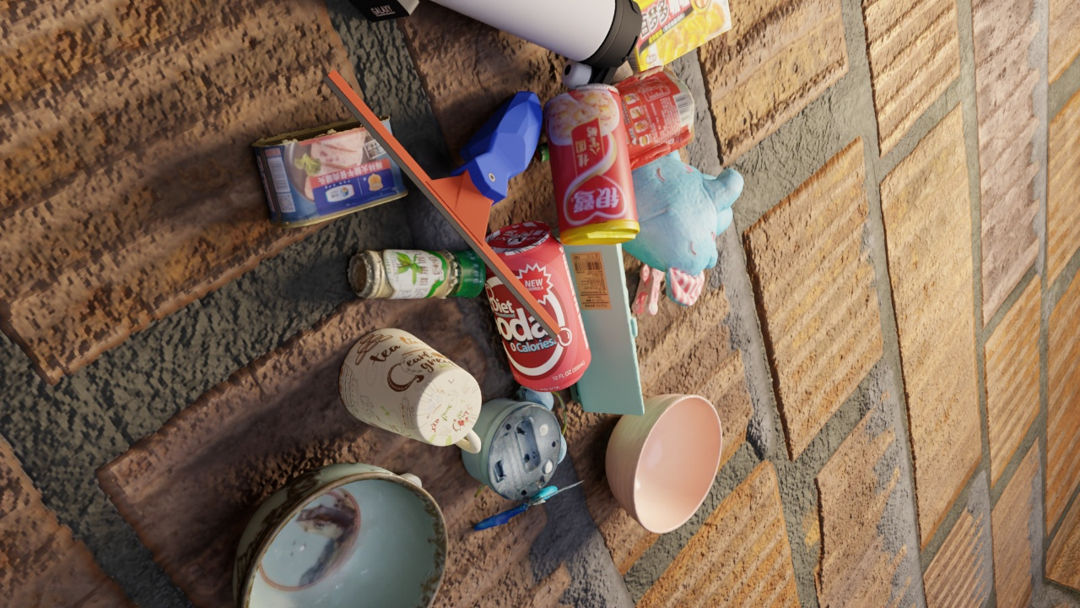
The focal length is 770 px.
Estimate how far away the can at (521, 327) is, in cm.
68.8
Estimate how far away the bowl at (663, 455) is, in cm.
84.2
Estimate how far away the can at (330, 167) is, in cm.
54.9
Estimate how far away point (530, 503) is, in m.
0.710
